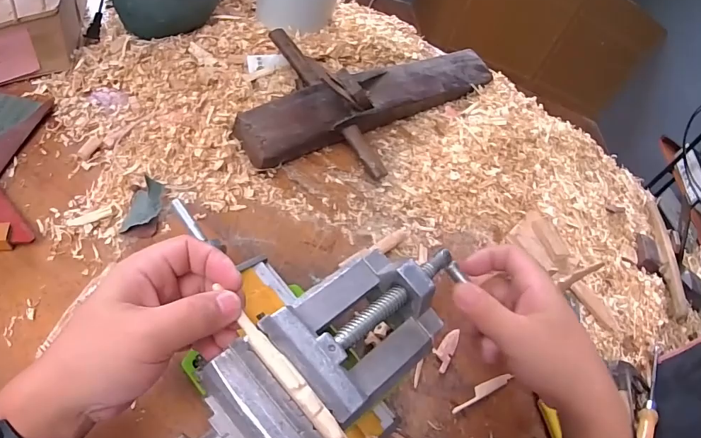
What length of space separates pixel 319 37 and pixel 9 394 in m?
0.542

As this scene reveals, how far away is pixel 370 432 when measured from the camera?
296mm

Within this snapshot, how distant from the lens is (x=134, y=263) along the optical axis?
21.4 cm

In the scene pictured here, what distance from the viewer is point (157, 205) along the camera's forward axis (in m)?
0.380

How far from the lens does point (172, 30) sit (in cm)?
49.7

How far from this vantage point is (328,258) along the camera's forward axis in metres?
0.423

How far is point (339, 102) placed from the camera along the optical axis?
0.476 m

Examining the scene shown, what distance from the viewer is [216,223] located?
0.409 m

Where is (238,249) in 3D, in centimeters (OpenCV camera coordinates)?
(-10.4, 2.7, 39.7)

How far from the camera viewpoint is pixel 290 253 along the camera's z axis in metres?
0.413

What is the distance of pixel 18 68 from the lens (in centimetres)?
42.3

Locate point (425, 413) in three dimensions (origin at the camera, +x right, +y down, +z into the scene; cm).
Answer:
(7.2, 17.3, 36.3)

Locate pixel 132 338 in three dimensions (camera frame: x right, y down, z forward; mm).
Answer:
(-105, 56, 185)

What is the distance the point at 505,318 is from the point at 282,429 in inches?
6.11
